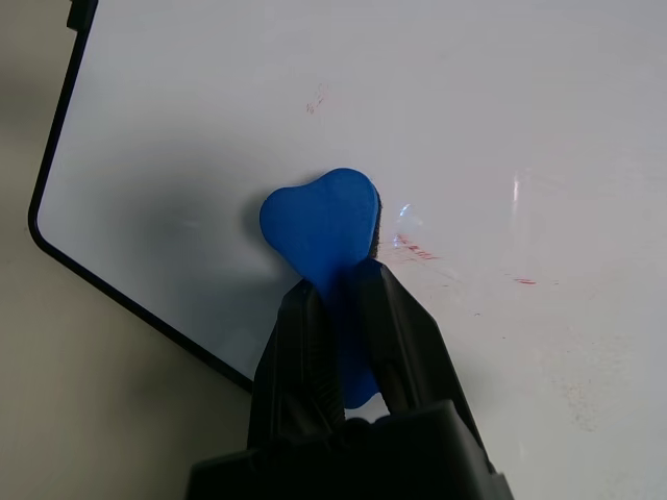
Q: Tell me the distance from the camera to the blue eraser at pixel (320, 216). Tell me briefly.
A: Maybe 12.6 centimetres.
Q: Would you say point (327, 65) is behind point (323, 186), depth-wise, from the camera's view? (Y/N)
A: Y.
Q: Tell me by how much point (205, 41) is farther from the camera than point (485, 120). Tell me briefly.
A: Roughly 2.4 centimetres.
